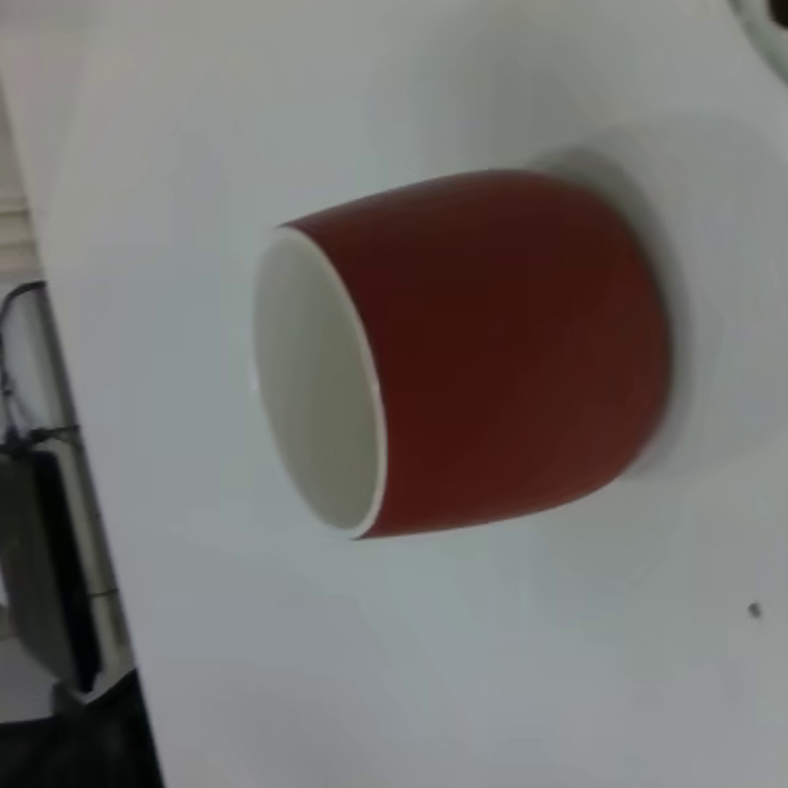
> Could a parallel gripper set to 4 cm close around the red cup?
no
